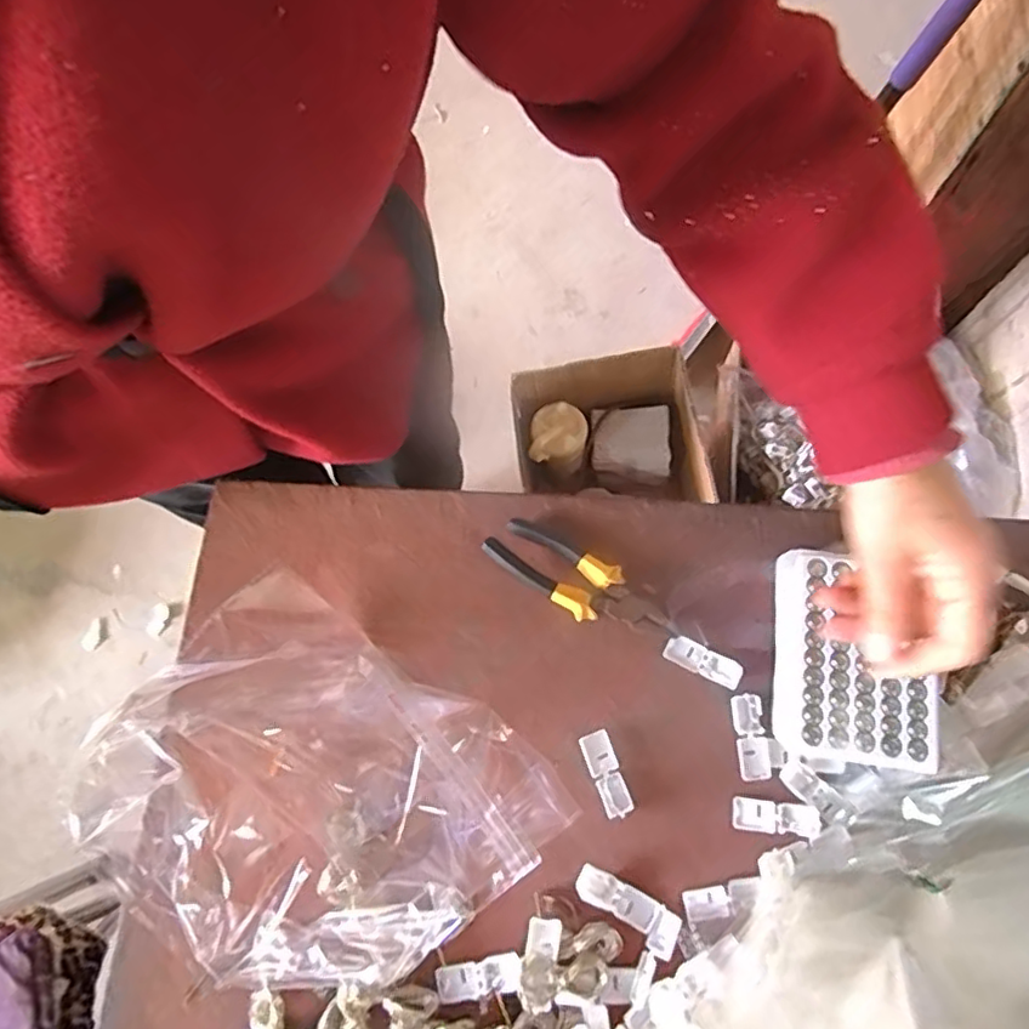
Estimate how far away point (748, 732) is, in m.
0.475
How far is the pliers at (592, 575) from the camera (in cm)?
50.5
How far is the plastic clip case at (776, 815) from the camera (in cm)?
46.4
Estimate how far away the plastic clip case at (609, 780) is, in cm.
47.5
